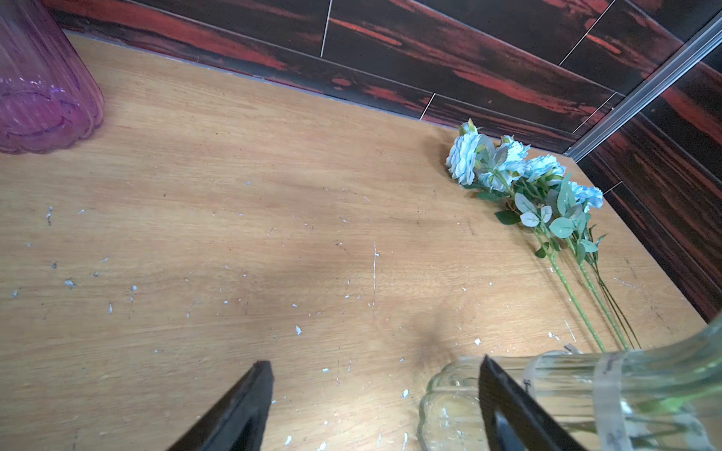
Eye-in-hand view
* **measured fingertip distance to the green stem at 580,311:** 16.0 in.
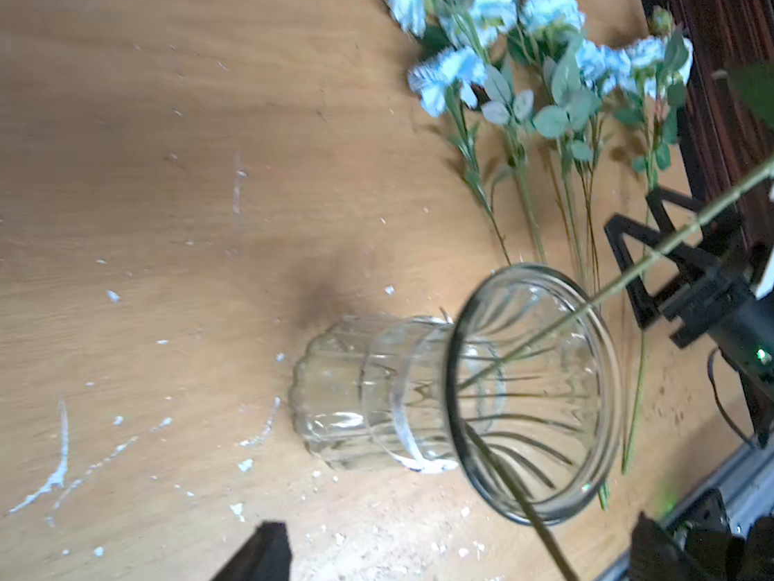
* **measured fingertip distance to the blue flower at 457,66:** 15.8 in.
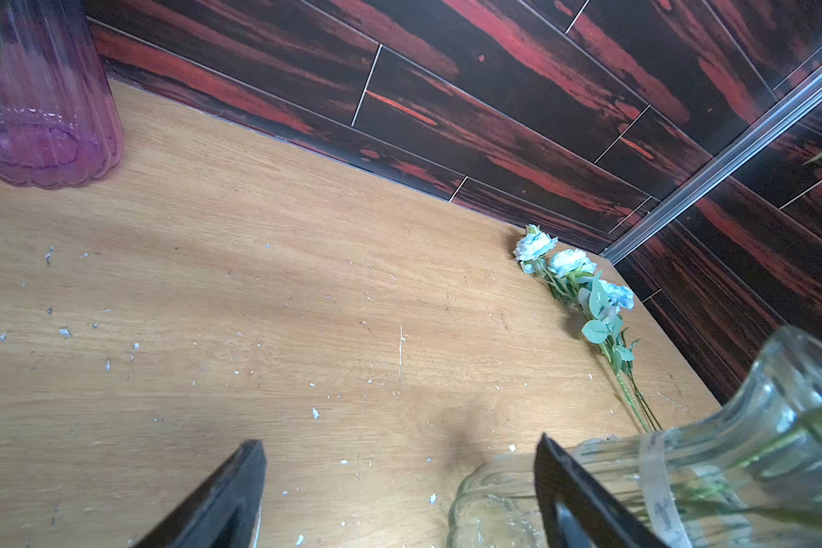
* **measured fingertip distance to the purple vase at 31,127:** 12.6 in.
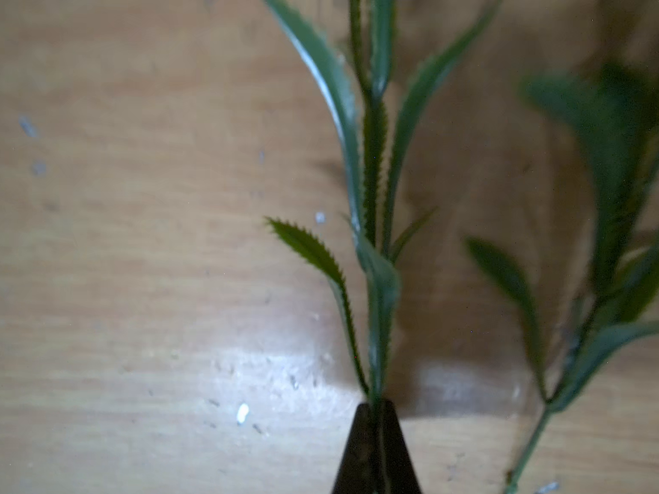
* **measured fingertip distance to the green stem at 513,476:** 2.2 in.
